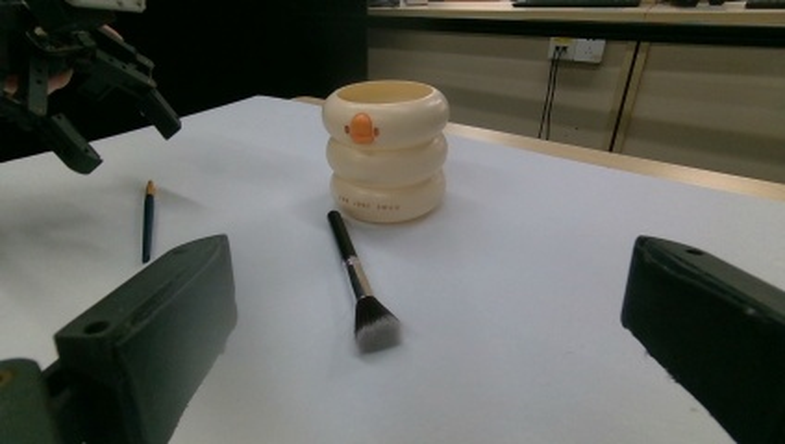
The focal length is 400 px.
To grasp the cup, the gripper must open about 97mm.
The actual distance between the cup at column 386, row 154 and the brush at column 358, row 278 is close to 98mm.
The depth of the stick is 342mm.
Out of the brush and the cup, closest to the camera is the brush.
